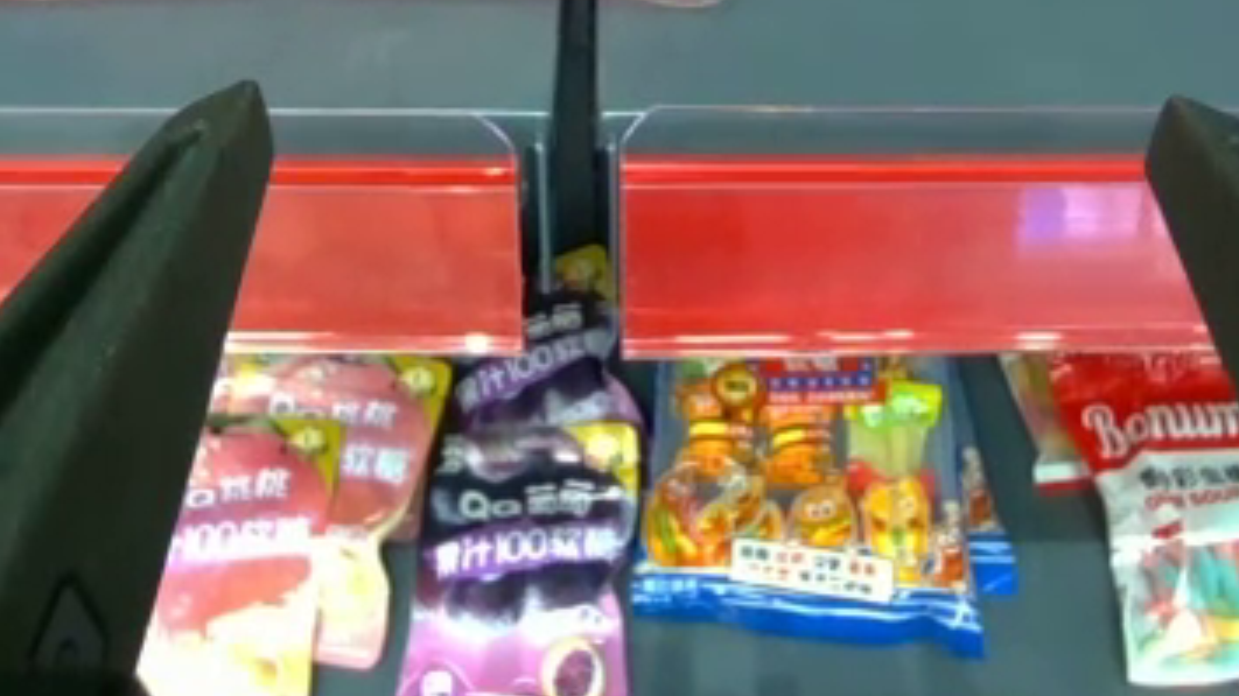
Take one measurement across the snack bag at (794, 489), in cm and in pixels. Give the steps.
True span: about 15.7 cm
Edge pixels: (653, 472), (965, 510)
Apparent span = sqrt((965 - 653)^2 + (510 - 472)^2) = 314 px
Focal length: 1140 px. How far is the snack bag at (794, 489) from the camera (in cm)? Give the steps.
Distance = focal length * true span / apparent span = 1140 * 15.7 / 314 = 57.0 cm
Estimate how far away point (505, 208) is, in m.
0.219
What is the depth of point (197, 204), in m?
0.104
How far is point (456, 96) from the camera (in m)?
0.228
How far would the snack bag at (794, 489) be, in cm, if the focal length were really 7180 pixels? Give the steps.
Distance = focal length * true span / apparent span = 7180 * 15.7 / 314 = 359.0 cm
